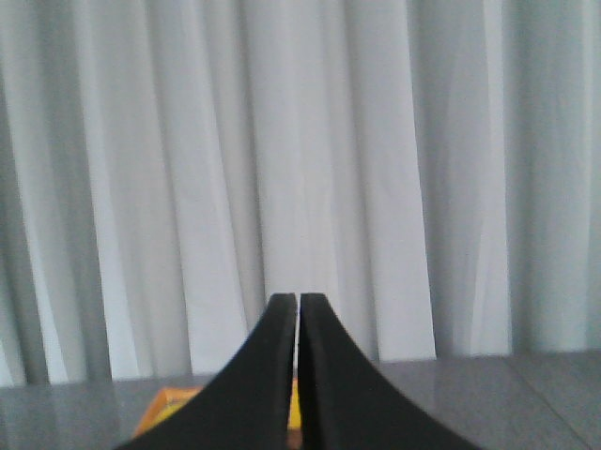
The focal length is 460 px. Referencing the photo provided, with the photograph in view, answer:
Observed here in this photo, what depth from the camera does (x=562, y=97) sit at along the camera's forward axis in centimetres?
70.2

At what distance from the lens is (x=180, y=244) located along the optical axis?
2.458ft

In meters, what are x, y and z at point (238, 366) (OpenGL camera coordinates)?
(-0.010, -0.026, -0.080)

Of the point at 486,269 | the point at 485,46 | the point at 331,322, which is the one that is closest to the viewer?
the point at 331,322

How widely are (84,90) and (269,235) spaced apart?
35.9 cm

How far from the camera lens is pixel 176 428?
0.062 m

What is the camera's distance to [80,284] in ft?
2.608

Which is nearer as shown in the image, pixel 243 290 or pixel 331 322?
pixel 331 322

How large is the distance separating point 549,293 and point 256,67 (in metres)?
0.600

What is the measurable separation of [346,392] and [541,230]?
79.1 cm

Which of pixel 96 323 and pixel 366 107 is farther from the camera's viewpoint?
pixel 96 323

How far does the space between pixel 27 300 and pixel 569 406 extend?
2.755ft

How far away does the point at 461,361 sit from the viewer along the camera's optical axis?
761 millimetres

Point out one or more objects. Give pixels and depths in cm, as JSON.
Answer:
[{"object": "yellow basket", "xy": [161, 408], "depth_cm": 56.6}]

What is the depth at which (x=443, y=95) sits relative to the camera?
0.728 m

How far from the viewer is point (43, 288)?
2.484 ft

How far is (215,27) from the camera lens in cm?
70.9

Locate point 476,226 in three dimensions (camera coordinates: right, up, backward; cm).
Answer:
(28.3, -1.9, -73.4)
